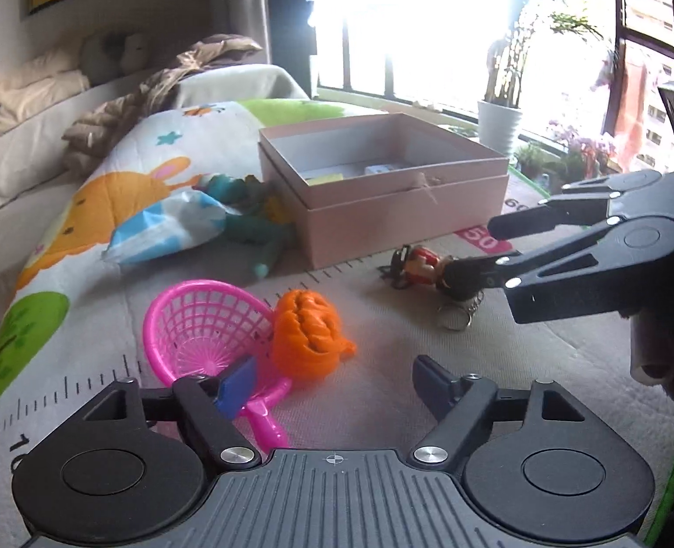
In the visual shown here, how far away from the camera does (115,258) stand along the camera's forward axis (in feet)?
0.664

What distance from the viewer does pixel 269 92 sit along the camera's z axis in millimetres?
667

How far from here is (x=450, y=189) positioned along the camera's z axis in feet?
0.834

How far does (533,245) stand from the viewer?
0.273 metres

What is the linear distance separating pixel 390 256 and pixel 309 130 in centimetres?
20.9

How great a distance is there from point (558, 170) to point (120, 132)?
1.916 metres

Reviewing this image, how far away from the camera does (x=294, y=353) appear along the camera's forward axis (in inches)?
6.08

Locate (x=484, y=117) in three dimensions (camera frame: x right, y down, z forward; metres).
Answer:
(0.867, -0.921, 1.640)

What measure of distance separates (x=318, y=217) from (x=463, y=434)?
0.181 meters

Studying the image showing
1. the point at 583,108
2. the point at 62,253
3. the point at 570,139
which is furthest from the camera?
the point at 583,108

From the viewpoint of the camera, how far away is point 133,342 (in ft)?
0.646

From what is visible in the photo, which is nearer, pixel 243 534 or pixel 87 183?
pixel 243 534

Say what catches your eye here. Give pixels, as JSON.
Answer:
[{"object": "pink toy net", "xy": [201, 328]}]

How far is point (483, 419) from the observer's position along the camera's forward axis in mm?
74

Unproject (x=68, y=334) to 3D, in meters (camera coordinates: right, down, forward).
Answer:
(-0.215, 0.047, 0.195)

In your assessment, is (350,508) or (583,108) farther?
(583,108)

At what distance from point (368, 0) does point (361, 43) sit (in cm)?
51.5

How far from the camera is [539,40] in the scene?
4.605 ft
